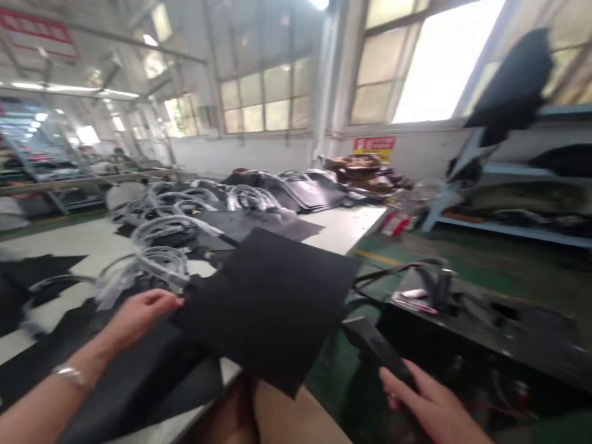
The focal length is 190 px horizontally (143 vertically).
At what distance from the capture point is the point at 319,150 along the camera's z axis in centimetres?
146.4

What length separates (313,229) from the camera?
3.011 feet

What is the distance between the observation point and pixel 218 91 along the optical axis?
3.686 m

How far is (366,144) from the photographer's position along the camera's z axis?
2.892 metres

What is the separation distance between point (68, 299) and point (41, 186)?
1.459 metres

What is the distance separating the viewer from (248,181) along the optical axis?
1.299 meters

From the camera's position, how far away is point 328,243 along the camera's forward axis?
819mm

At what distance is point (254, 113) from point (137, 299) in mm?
4407

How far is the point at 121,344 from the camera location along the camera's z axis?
0.247 m

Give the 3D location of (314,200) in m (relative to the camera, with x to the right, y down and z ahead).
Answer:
(0.103, -0.172, 1.192)

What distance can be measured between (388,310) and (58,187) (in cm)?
205.4

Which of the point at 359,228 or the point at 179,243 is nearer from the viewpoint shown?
the point at 179,243

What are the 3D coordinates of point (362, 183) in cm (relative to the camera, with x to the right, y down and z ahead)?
(63.8, -50.0, 204.2)

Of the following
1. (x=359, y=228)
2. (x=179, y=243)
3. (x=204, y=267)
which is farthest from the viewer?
(x=359, y=228)

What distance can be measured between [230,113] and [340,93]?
96.93 inches

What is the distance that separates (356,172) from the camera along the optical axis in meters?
2.171

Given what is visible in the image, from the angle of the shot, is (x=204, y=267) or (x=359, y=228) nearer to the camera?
(x=204, y=267)

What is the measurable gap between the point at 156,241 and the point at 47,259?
0.425 m

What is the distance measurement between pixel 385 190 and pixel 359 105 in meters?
1.512

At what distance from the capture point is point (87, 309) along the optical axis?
0.390m

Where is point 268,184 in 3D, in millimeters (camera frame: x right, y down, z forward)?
(-186, -320, 1253)

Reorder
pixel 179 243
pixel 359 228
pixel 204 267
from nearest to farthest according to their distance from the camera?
pixel 204 267 < pixel 179 243 < pixel 359 228
